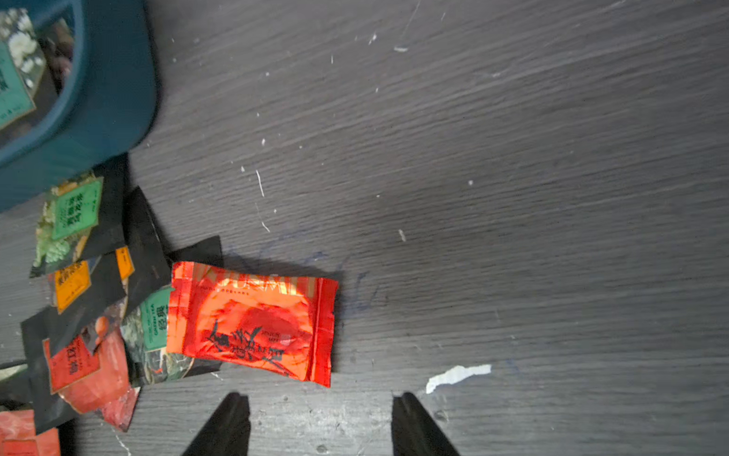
Of the two, the spot at x=172, y=289 and the spot at x=679, y=7, the farther is the spot at x=172, y=289.
Of the two, the spot at x=95, y=402 and the spot at x=467, y=99, the farther is the spot at x=95, y=402.
The scene depth at the spot at x=593, y=177 is 15.7 centimetres.
From the spot at x=95, y=402 to the spot at x=315, y=330 it is 17.2 centimetres.
Along the camera's viewing axis, the spot at x=315, y=330 is 17.0 centimetres out.
The straight-line distance between the spot at x=593, y=177 and the spot at x=172, y=289 is 23.7 centimetres.
